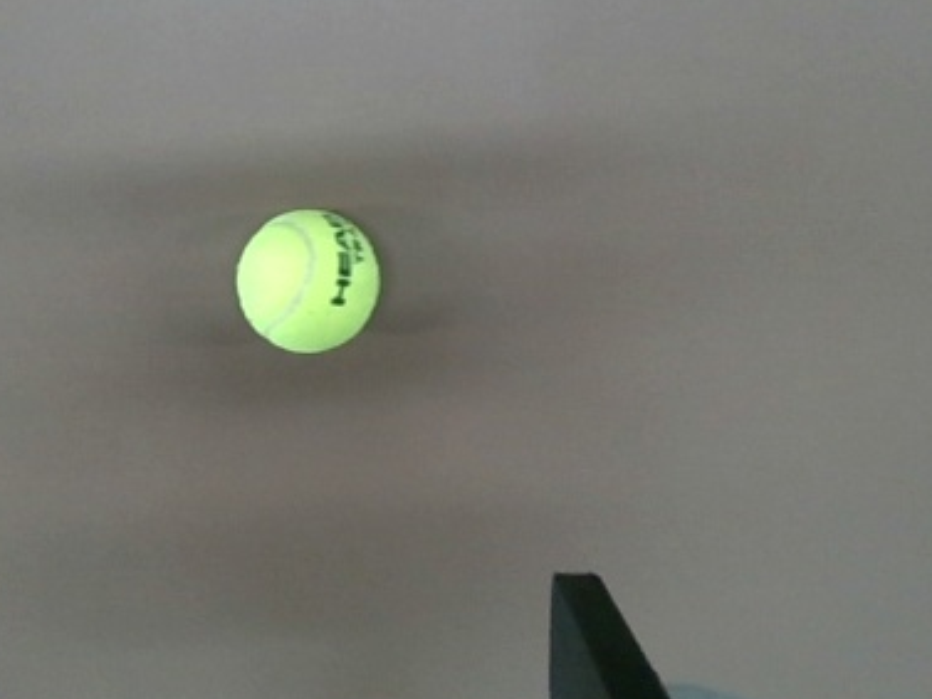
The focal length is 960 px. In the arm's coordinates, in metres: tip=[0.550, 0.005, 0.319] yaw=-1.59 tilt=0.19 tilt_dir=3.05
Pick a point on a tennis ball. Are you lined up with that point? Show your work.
Tennis ball: at (310, 267)
Spot straight below the gripper: (318, 176)
Error right in the image ≈ -0.003 m
Error up in the image ≈ -0.028 m
Image right, in the arm's axes = (cos(yaw), sin(yaw)) = (cos(-1.59), sin(-1.59)) = (-0.019, -1.000)
Image up, in the arm's axes = (-sin(yaw), cos(yaw)) = (1.000, -0.019)
Move = error right * image right + error up * image up = -0.003 * (-0.019, -1.000) + (-0.028) * (1.000, -0.019) = (-0.028, 0.004) m
Target = tip + move = (0.550, 0.005) + (-0.028, 0.004) = (0.522, 0.009) m
Length of the move = sqrt((-0.028)^2 + 0.004^2) = 0.028 m
Lined up (within 0.02 m)? 0.028 >= 0.02, so no
